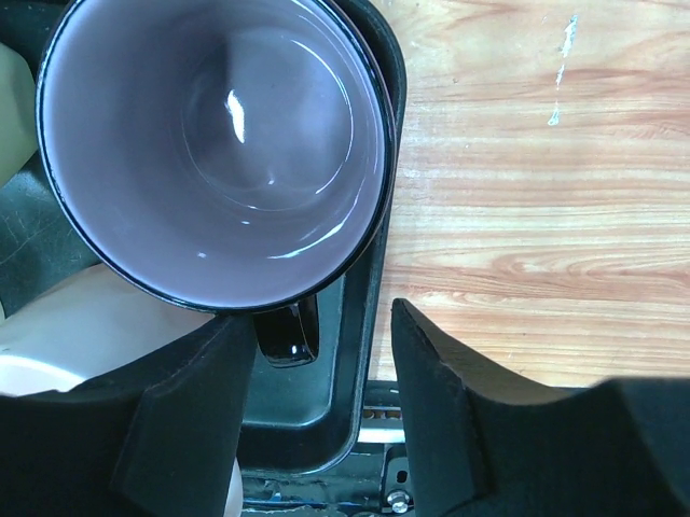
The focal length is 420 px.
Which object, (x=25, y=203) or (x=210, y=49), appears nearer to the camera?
(x=210, y=49)

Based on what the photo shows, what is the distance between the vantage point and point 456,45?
0.562 feet

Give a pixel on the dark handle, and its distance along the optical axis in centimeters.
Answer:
(289,334), 14.2 centimeters

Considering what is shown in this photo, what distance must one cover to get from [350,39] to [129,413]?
0.088 metres

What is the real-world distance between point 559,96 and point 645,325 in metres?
0.135

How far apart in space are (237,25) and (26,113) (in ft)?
0.303

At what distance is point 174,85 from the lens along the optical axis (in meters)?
0.142

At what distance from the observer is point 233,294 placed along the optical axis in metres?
0.123

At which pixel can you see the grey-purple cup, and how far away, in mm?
(216,140), 161 mm

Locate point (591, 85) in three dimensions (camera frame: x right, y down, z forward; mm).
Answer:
(106, -73, 177)

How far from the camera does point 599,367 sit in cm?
23.4

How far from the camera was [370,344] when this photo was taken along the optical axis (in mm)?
201

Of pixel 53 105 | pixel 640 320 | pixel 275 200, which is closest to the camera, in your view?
pixel 53 105

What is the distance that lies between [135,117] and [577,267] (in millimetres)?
206

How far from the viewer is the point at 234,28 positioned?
14.5 centimetres

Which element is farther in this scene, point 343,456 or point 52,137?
point 343,456

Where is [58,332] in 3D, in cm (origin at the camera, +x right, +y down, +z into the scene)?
(-9.5, 2.6, 13.9)

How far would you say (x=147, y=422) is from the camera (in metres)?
0.065

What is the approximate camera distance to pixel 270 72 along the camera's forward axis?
0.157m
